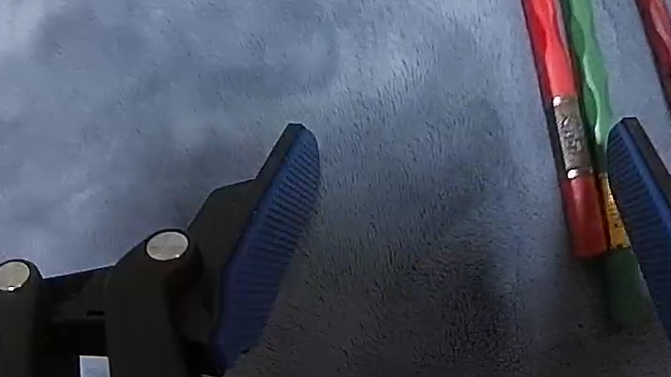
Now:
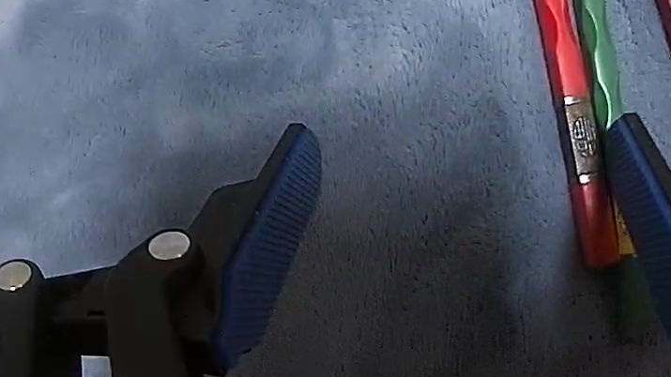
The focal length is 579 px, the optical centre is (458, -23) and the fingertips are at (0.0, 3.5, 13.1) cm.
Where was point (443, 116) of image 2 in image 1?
[439, 116]
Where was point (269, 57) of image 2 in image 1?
[277, 65]
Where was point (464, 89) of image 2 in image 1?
[458, 91]
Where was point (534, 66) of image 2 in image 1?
[524, 70]
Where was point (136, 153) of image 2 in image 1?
[152, 156]
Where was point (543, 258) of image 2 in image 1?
[534, 249]
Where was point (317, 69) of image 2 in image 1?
[322, 75]
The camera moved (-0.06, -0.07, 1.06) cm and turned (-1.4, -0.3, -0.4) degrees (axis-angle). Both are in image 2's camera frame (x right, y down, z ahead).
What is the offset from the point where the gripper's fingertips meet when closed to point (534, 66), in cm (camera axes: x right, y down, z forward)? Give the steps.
Same point in image 1: (524, 70)
Lens distortion: small
Corrected for the turn = (524, 70) rotated by (1.4, 0.3, 0.4) degrees = (526, 56)
Parallax in y = 56 - 66 = -10 px
Pixels from centre = 56 - (-23) = 79 px
Depth = (focal length · move down - pixels from centre · move ahead) / parallax = (579 · (-0.07) - 79 · 1.06) / (-10) = (-40.53 - 83.74) / (-10) = -124.27 / (-10) = 12.4 cm
Right of the camera = (x - centre x) · depth / focal length = (534 - 458) · 12.4 / 579 = 1.6 cm
Down from the camera = (y - centre y) · depth / focal length = (66 - (-23)) · 12.4 / 579 = 1.9 cm
Offset = (right, down, depth) - fingertips = (1.6, 1.9, 12.4) - (0.0, 3.5, 13.1) = (1.6, -1.6, -0.7) cm
Would closing now pinch that exact spot? maybe
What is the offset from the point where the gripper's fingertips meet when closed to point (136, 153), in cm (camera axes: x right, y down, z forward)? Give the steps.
Same point in image 1: (152, 156)
Lens distortion: too large to triangulate
Depth by eye ≈ 11.6 cm
Right of the camera ≈ -7.6 cm
Down from the camera ≈ 4.1 cm
Offset = (right, down, depth) - fingertips = (-7.6, 4.1, 11.6) - (0.0, 3.5, 13.1) = (-7.6, 0.6, -1.5) cm
Would closing now pinch that exact spot? no
